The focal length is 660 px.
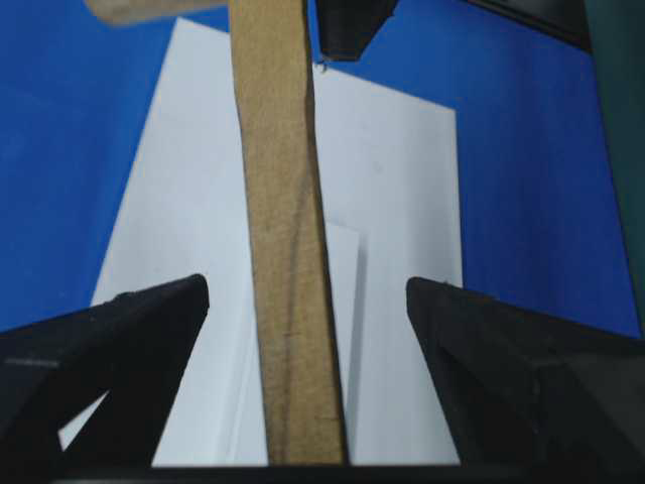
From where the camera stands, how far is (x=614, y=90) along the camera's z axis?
0.532 m

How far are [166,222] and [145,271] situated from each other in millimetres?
34

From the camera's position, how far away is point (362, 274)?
15.77 inches

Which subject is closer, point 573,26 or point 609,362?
point 609,362

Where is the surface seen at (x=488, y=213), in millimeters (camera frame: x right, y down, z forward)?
(118, -27, 456)

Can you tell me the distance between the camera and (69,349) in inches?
3.80

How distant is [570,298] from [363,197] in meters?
0.154

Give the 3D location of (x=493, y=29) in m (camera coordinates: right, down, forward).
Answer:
(0.151, -0.191, 0.565)

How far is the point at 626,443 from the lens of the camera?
7.6 cm

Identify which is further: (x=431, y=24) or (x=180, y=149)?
(x=431, y=24)

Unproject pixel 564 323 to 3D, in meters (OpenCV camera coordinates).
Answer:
(0.042, 0.012, 0.112)

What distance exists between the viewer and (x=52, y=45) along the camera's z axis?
412 mm

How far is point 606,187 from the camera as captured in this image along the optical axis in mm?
500

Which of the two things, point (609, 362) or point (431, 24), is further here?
point (431, 24)

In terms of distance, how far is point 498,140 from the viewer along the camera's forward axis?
496 mm

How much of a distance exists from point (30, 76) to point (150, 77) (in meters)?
0.072

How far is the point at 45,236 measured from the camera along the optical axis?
13.68 inches

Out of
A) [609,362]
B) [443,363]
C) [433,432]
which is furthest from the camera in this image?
[433,432]

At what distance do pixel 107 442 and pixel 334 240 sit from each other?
11.21 inches

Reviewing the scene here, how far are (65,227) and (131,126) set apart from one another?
0.083 m

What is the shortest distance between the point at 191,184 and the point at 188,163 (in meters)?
0.015

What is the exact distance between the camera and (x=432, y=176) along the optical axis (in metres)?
0.460

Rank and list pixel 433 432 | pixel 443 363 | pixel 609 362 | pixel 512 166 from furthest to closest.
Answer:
1. pixel 512 166
2. pixel 433 432
3. pixel 443 363
4. pixel 609 362
